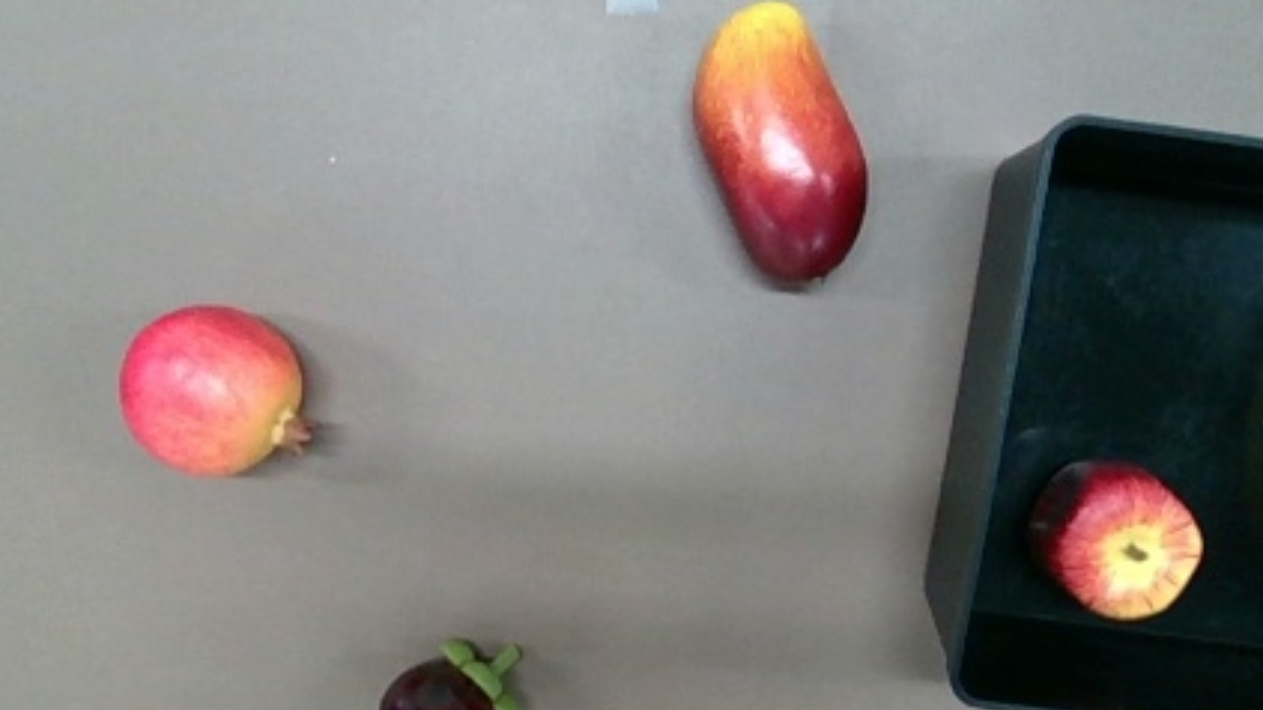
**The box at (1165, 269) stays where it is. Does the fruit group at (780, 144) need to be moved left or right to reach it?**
Right.

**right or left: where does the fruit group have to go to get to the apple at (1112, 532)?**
Right.

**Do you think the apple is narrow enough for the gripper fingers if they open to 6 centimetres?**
No.

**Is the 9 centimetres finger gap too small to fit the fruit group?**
No.

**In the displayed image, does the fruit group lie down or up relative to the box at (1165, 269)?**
Up.

